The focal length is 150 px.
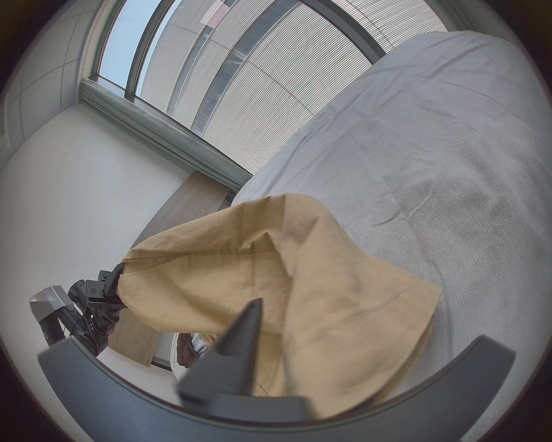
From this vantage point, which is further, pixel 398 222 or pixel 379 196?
pixel 379 196

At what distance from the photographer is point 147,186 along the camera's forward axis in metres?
0.984

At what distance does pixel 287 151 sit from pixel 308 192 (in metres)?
0.493

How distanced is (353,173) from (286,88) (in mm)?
1031

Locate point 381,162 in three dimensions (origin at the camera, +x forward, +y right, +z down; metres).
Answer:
(0.198, 0.169, -0.094)

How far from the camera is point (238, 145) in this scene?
1203 millimetres

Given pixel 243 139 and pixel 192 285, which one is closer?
pixel 192 285

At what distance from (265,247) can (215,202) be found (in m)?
1.206

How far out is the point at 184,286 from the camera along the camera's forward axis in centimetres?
18.3

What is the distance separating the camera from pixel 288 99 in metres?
0.886

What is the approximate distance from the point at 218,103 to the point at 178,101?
418 mm

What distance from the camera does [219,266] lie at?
19.4 cm

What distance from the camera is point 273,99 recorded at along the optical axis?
0.903 meters

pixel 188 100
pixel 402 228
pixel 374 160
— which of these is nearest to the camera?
pixel 402 228

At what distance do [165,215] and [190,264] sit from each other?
1.032 metres

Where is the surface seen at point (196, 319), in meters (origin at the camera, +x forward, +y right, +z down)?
(0.170, -0.110, 0.137)

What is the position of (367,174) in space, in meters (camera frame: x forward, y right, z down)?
(0.212, 0.149, -0.075)

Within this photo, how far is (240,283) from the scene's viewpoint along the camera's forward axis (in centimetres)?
17.9

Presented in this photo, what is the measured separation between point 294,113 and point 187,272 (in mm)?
1189

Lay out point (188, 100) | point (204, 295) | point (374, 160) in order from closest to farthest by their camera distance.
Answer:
1. point (204, 295)
2. point (374, 160)
3. point (188, 100)

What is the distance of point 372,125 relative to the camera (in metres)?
0.261

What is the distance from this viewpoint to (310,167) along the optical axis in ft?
1.349

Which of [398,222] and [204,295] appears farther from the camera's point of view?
[204,295]
